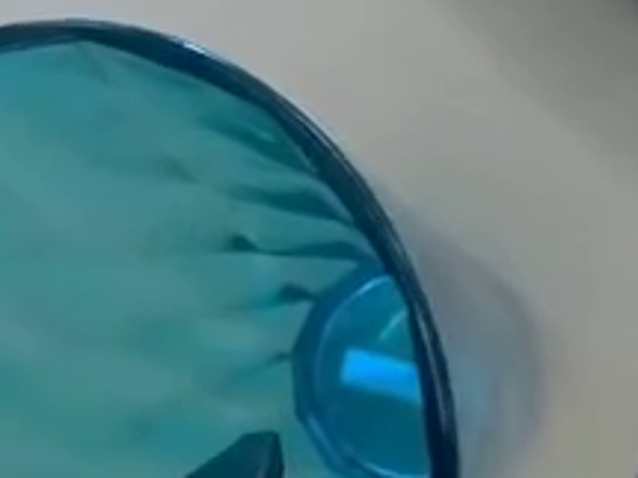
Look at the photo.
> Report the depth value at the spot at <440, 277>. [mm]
252
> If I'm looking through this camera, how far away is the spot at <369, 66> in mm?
264
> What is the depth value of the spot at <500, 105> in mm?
251
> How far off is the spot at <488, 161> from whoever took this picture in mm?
251
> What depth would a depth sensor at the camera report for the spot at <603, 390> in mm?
237
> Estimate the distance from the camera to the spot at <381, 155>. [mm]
261
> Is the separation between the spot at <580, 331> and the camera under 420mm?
yes
